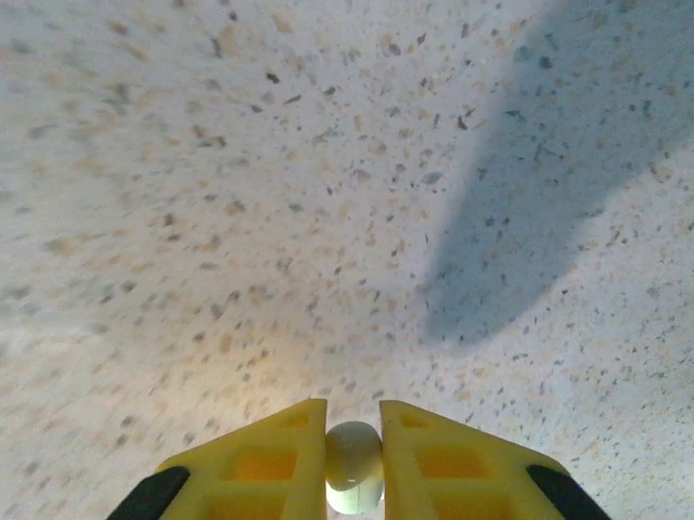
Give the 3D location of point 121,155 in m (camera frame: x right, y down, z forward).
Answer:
(-0.038, -0.018, 0.071)

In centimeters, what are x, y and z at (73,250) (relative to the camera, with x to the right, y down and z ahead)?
(-4.9, -0.2, 7.4)

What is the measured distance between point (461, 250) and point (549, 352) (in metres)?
0.054

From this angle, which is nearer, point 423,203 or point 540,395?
point 423,203

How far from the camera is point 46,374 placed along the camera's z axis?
3.21 inches

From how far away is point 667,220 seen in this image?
0.406 ft

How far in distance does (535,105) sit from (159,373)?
3.94 inches

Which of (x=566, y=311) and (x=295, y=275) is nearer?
(x=295, y=275)

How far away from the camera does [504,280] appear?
11.2cm

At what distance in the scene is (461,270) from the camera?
105 mm

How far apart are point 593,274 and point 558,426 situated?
0.200 feet

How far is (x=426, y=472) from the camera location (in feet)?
0.231

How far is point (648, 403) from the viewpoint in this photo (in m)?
0.165

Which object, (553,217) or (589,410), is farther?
(589,410)

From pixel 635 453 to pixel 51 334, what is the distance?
21.5 centimetres

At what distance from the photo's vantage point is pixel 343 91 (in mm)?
78

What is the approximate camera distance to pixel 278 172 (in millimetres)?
81
